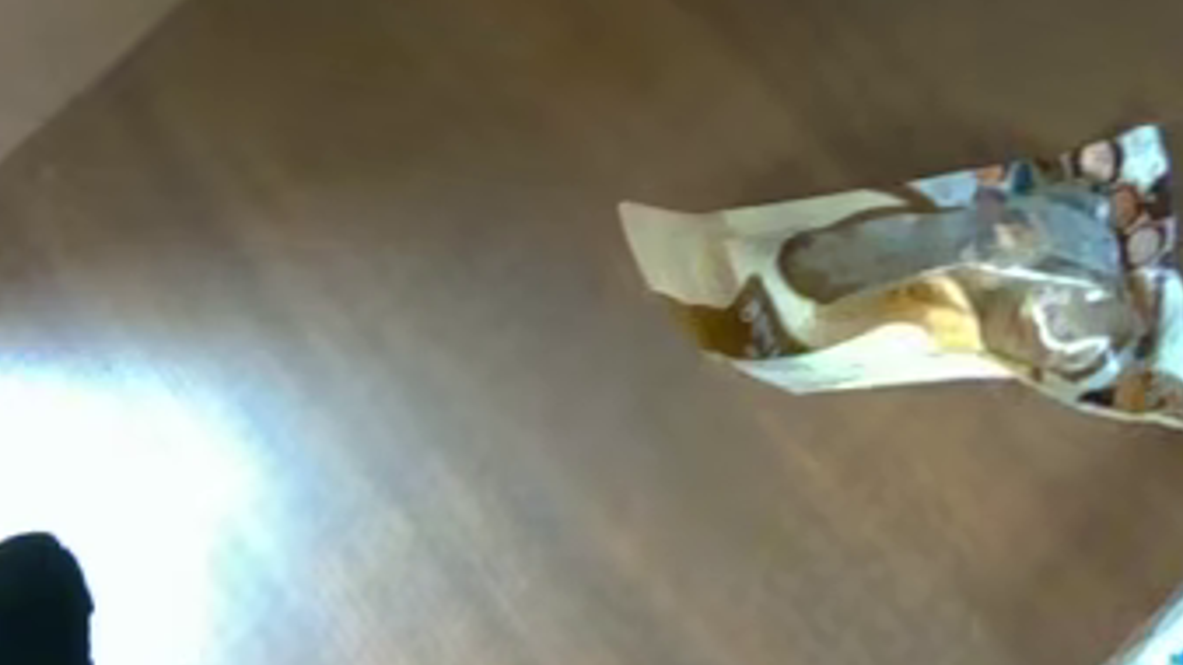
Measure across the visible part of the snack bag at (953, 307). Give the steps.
Real size ≈ 17.6 cm
Edge pixels: (700, 346), (1178, 274)
Apparent size = √((1178 − 700)² + (346 − 274)²) = 483 px
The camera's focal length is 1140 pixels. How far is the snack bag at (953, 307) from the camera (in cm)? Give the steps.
Depth = focal length × real size ÷ apparent size = 1140 × 17.6 ÷ 483 = 41.5 cm
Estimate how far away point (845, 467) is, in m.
0.449
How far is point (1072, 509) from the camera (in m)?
0.434
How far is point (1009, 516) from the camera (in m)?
0.436
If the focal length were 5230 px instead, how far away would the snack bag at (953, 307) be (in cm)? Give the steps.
Depth = focal length × real size ÷ apparent size = 5230 × 17.6 ÷ 483 = 190.6 cm
